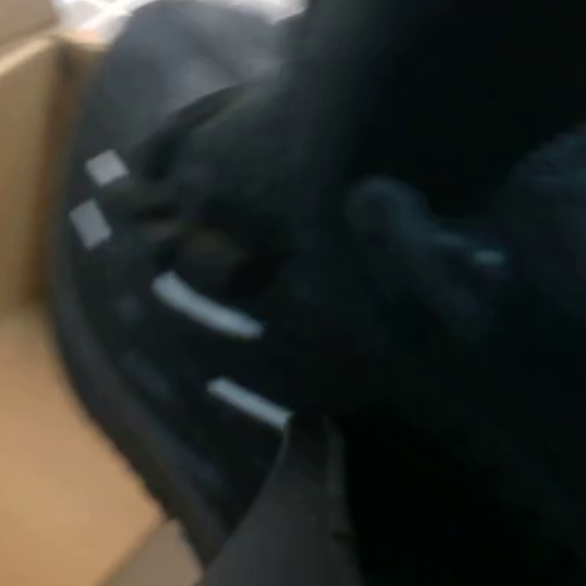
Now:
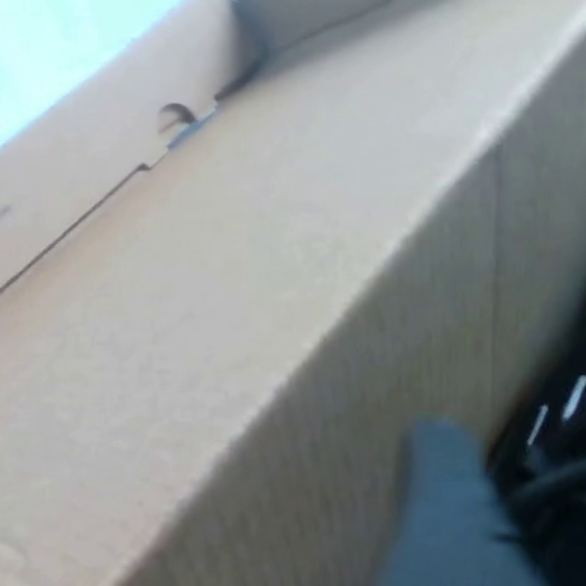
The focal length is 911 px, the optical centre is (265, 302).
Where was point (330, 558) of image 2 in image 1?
out of view
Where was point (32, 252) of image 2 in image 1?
out of view
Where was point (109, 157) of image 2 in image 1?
out of view
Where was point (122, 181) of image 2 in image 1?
out of view
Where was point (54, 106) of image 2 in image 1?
out of view
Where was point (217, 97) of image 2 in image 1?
out of view
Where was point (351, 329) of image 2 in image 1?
out of view
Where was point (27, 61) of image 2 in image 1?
out of view
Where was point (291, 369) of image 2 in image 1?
out of view
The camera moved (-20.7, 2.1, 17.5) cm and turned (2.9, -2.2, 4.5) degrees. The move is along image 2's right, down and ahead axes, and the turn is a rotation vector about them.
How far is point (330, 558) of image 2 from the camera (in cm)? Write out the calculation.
In image 1: out of view, so can't triangulate
Depth ≈ 19.7 cm
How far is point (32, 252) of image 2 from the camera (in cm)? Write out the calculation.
In image 1: out of view, so can't triangulate
Depth ≈ 33.8 cm
